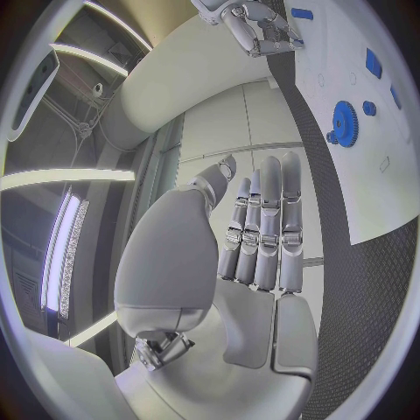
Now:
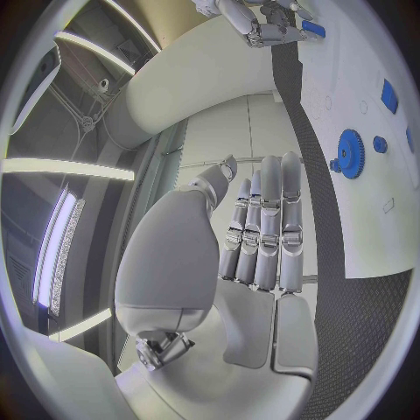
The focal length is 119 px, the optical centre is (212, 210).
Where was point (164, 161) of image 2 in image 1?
[163, 158]
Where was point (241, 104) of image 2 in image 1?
[236, 94]
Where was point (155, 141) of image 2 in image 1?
[153, 139]
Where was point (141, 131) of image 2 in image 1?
[138, 131]
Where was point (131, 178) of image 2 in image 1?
[132, 178]
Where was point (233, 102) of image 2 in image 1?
[228, 93]
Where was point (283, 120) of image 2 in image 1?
[280, 106]
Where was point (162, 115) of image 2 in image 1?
[158, 112]
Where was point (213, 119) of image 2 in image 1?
[210, 111]
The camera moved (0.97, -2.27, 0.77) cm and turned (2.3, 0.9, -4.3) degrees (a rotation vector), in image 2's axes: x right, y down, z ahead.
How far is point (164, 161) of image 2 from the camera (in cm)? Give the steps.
In image 1: (163, 158)
Lens distortion: too large to triangulate
Estimated depth ≈ 214.0 cm
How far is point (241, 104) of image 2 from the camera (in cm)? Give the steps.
In image 1: (236, 94)
Lens distortion: too large to triangulate
Estimated depth ≈ 140.9 cm
